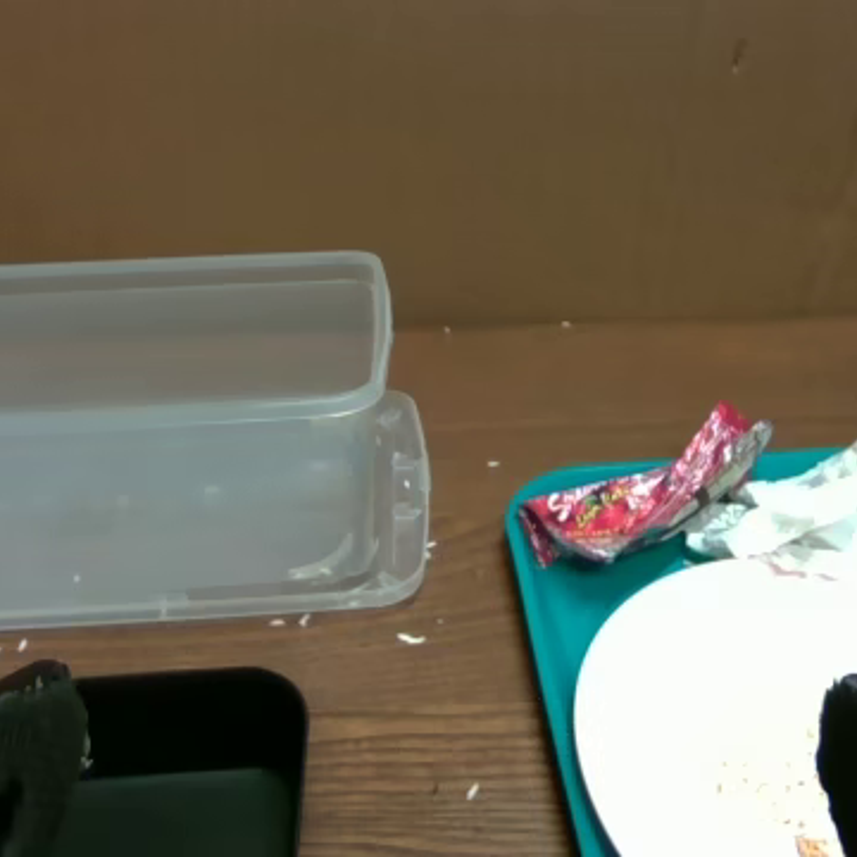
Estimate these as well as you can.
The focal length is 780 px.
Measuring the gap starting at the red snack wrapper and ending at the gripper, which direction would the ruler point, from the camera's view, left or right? left
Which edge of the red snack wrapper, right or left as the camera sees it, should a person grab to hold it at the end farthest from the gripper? right
